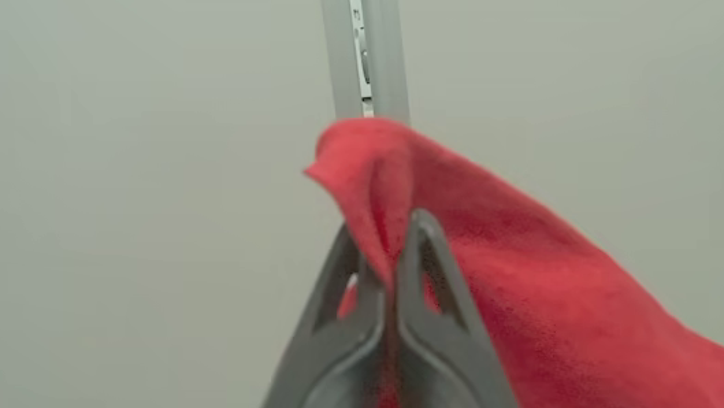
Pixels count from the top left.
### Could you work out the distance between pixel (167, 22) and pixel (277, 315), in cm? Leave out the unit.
29.9

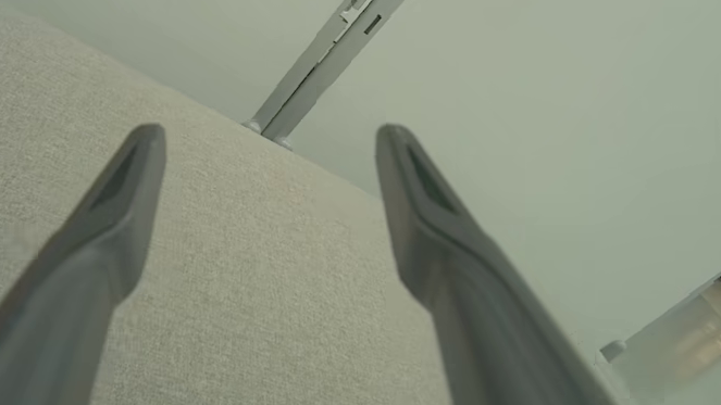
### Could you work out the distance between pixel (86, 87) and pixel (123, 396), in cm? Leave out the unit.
25.0

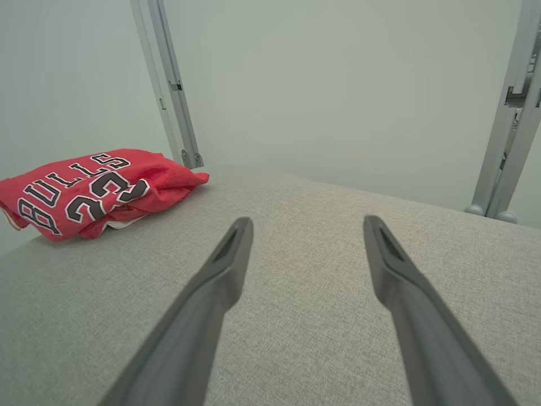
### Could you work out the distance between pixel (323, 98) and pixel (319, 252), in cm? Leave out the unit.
53.3

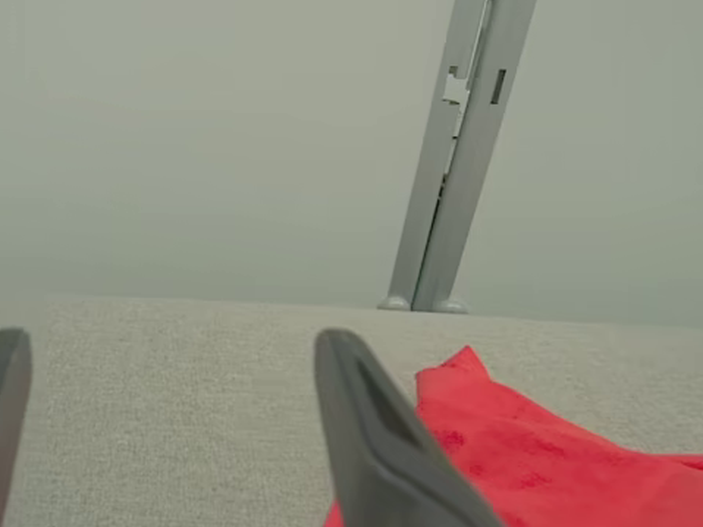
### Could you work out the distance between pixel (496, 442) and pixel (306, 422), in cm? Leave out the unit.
10.2

